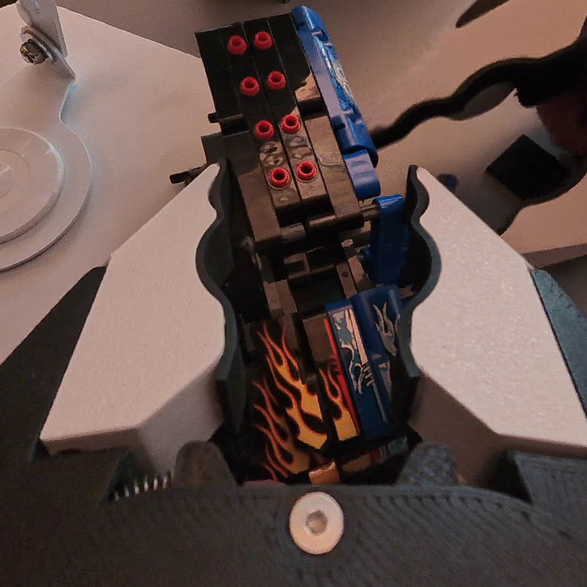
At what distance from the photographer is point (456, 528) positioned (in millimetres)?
53

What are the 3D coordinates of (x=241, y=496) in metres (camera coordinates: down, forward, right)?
(0.023, 0.057, -0.006)

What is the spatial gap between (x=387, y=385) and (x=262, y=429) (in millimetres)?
37

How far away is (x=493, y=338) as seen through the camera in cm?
7.6

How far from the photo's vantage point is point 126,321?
8.3 centimetres

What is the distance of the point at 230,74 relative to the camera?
0.424 ft

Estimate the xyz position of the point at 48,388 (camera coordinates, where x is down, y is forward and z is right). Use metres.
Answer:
(0.013, 0.074, -0.037)

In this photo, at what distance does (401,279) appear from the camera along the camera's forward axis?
150mm

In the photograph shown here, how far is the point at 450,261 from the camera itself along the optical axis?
0.091 metres

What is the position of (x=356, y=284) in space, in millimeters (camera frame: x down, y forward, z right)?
(-4, 142, 21)

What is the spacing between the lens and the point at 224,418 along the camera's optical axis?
83 mm

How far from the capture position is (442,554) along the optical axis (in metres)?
0.051

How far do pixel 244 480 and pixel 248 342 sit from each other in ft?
0.123

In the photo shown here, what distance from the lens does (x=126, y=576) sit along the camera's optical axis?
0.052m

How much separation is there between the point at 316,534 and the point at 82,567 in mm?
25
